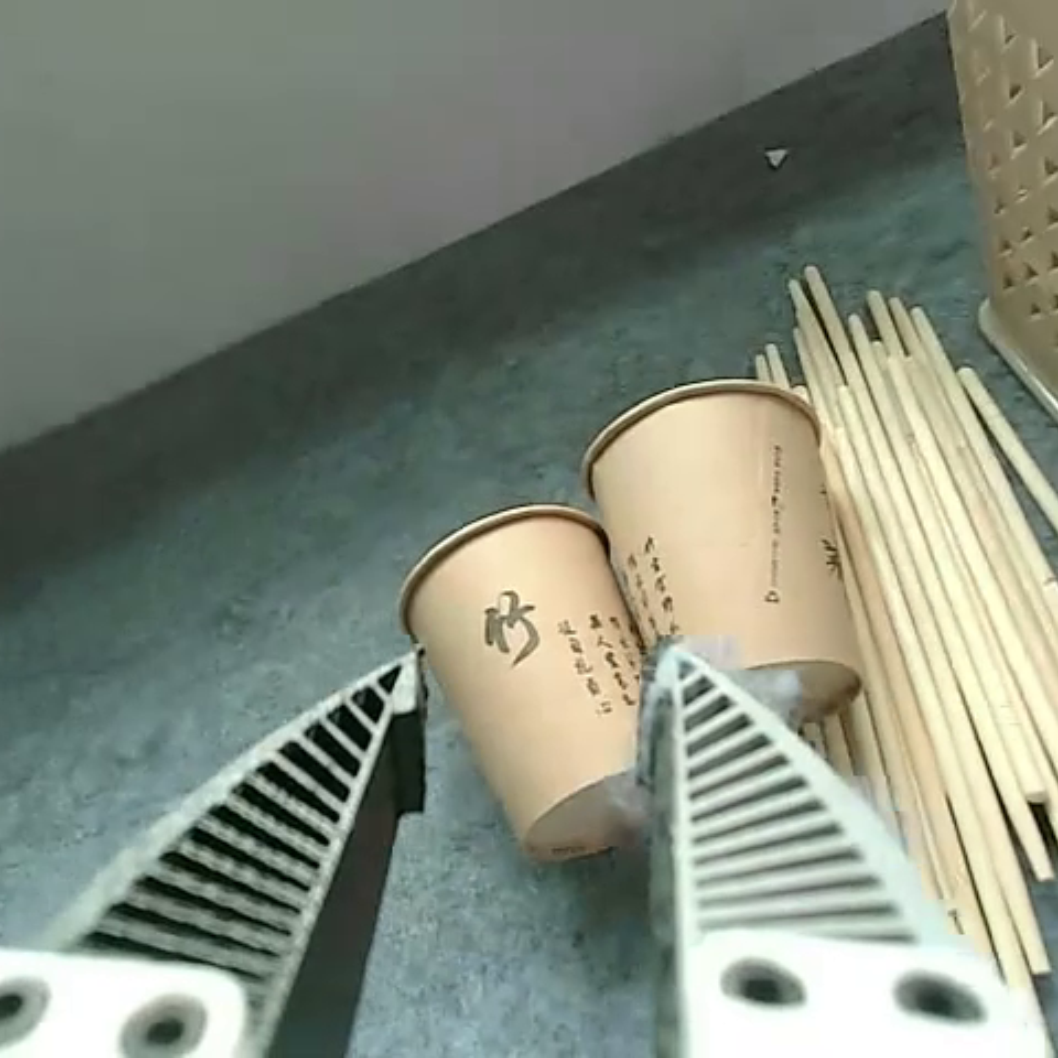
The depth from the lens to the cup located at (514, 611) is 269 mm.
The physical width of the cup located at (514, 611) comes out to 53 mm.
